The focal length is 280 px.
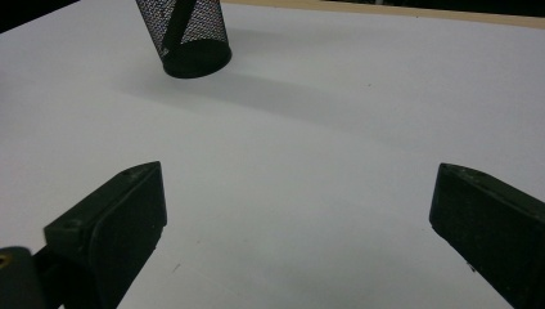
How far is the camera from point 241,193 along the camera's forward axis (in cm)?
20.0

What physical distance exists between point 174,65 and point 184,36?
3.7 centimetres

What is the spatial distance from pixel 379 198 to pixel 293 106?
0.384 ft

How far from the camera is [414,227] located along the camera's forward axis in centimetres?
17.0

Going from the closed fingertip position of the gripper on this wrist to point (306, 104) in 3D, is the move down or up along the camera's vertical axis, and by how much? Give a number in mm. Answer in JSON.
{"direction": "up", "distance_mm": 52}

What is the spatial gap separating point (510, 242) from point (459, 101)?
21.7cm

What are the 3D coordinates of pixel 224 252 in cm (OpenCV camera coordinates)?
(-2.9, 6.1, 17.1)

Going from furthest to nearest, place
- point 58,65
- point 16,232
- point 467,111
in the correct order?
1. point 58,65
2. point 467,111
3. point 16,232

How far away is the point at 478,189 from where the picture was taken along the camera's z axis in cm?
7.4

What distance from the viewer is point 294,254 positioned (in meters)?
0.167

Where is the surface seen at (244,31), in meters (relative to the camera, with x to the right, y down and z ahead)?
(-0.037, -0.166, 0.378)

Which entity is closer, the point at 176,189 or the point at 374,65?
the point at 176,189

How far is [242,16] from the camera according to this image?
41.6 centimetres

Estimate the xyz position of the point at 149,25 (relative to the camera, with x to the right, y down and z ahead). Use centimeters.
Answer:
(-12.2, -12.9, 27.8)

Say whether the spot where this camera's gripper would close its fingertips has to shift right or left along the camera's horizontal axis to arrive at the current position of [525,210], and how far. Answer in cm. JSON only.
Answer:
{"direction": "right", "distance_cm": 4.9}

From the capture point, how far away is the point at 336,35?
346 mm

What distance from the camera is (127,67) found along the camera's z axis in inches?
13.47

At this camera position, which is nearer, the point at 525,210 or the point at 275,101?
the point at 525,210

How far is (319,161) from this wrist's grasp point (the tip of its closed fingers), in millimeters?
104

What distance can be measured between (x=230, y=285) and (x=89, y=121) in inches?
8.80

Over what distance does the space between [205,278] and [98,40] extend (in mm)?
402

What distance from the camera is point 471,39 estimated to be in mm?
311

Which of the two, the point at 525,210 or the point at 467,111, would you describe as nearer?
the point at 525,210

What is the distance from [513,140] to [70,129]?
383mm

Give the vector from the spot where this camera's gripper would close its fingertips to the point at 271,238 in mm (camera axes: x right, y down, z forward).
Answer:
(-9, 46, 62)

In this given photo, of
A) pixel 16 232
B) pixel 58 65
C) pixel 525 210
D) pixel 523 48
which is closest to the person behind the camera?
pixel 525 210

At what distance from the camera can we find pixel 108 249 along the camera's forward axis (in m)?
0.061
